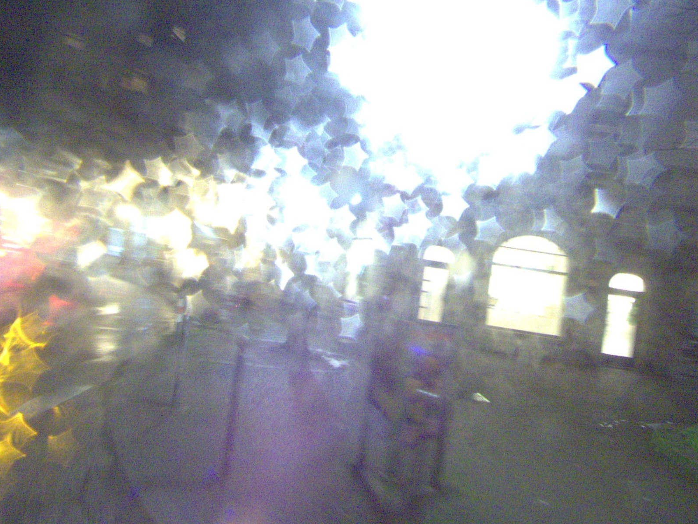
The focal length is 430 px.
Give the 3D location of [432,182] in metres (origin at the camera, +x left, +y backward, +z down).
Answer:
(-0.66, -3.40, -0.60)

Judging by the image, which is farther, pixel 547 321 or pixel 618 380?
pixel 547 321

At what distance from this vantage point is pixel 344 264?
15.0 meters

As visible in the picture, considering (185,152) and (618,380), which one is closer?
(618,380)

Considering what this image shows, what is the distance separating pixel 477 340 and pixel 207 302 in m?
7.53

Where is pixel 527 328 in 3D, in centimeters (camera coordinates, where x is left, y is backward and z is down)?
(-618, -1483, 222)

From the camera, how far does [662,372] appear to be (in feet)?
39.2

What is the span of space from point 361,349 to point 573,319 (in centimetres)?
690

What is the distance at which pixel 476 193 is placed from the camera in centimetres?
1250

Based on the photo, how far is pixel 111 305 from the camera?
1098 cm

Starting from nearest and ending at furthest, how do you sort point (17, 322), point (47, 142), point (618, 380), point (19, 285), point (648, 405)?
1. point (17, 322)
2. point (648, 405)
3. point (618, 380)
4. point (19, 285)
5. point (47, 142)

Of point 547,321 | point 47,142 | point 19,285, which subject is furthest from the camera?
point 47,142

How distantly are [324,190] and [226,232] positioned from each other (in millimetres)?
19418

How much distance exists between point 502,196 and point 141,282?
15.6 m

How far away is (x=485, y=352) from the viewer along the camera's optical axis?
1198 cm

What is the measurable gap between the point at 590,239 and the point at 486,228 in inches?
118

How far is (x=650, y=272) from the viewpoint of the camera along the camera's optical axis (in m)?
12.3

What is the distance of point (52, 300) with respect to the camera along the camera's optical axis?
32.8 feet

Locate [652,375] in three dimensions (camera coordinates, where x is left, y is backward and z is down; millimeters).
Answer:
(-8465, -11848, 3041)

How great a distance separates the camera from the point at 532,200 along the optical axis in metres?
12.4

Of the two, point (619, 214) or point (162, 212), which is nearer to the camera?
point (619, 214)

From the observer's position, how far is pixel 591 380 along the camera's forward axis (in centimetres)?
961

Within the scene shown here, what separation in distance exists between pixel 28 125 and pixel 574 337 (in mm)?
40675
